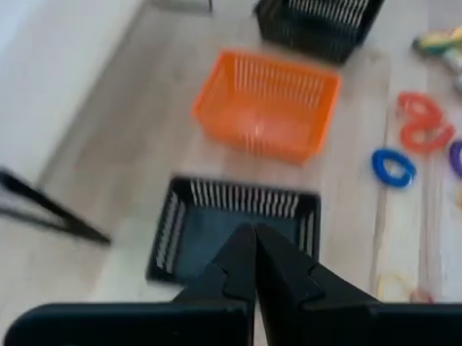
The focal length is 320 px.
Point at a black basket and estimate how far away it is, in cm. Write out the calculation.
Location: (322, 27)
Edge pixels: (260, 31), (367, 31)
Span in the image = 367 - 260 = 107 px
Actual span ≈ 14.8 cm
Depth = focal length × actual span / span in the image = 320 × 14.8 / 107 = 44.3 cm
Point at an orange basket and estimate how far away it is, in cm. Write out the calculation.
Location: (263, 108)
Edge pixels: (253, 153), (275, 60)
Span in the image = √((275 - 253)² + (153 - 60)²) = 96 px
Actual span ≈ 11.9 cm
Depth = focal length × actual span / span in the image = 320 × 11.9 / 96 = 39.7 cm
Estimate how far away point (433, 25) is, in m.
0.48
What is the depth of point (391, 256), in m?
0.34
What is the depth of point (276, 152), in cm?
37.3
